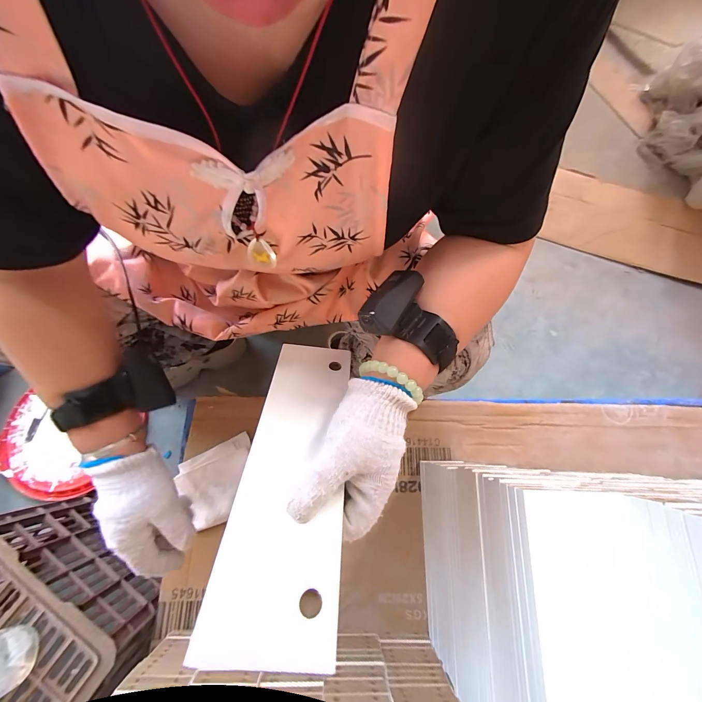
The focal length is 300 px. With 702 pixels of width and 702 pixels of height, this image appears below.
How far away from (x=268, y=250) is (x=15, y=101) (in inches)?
5.96

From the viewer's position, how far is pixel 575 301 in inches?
35.01

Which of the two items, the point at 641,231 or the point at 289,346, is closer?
the point at 289,346

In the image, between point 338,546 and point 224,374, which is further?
point 224,374

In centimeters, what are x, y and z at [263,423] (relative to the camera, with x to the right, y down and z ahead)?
(-8.1, 6.7, 28.0)

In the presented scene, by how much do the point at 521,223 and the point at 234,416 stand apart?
54.2 centimetres

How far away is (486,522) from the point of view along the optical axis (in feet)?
1.05

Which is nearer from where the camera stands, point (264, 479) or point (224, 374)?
point (264, 479)

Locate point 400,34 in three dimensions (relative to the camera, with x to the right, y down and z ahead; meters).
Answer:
(0.027, -0.175, 0.167)

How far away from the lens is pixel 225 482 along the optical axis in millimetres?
536

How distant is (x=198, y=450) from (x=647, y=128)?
172.2 centimetres

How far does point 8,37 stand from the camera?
5.45 inches

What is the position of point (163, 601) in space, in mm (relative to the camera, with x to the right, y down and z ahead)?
(-302, 403, 489)

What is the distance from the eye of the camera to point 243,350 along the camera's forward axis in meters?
0.75

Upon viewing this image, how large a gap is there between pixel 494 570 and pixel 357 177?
0.38 meters

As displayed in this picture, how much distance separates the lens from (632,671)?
33.2cm

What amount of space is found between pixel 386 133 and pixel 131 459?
363 millimetres

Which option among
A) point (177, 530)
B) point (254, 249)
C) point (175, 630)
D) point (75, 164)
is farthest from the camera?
point (175, 630)

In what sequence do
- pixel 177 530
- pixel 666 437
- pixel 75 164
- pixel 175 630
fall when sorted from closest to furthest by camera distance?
pixel 75 164 → pixel 177 530 → pixel 175 630 → pixel 666 437

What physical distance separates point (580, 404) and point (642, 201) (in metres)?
0.85

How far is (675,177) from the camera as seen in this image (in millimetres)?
980

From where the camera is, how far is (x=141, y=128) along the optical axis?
16.7cm

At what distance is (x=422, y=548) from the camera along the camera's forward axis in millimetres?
541
